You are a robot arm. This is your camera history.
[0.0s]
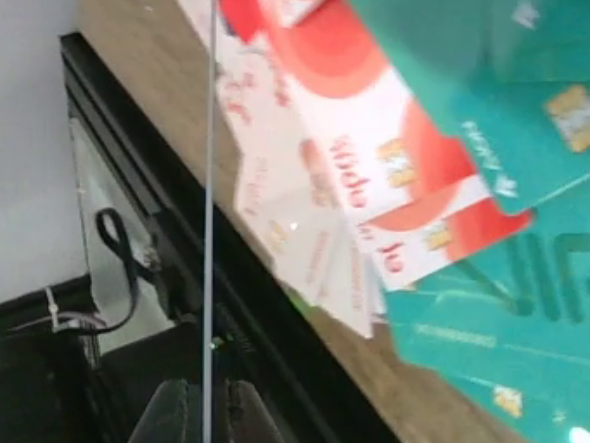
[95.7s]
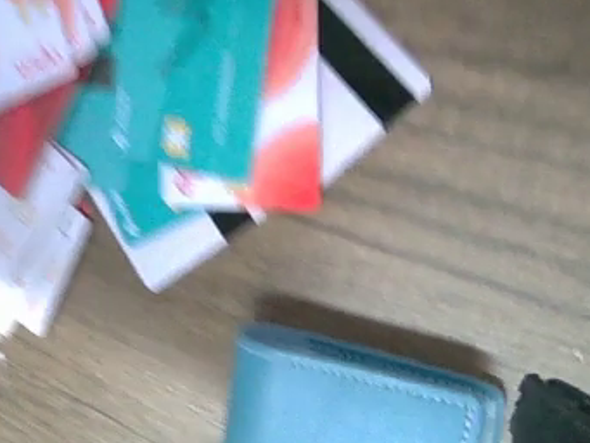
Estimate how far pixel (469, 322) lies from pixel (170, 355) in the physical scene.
9.9 cm
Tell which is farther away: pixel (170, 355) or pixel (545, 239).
pixel (170, 355)
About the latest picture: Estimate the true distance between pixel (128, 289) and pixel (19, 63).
8.9 cm
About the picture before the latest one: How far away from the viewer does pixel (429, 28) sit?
15.3 cm
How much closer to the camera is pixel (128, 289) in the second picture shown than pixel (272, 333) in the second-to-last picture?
7.8 cm
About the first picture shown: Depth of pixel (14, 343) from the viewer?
30.0 cm
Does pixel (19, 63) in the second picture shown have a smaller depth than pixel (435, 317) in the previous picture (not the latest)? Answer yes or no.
no
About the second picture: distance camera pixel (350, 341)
21.1 cm
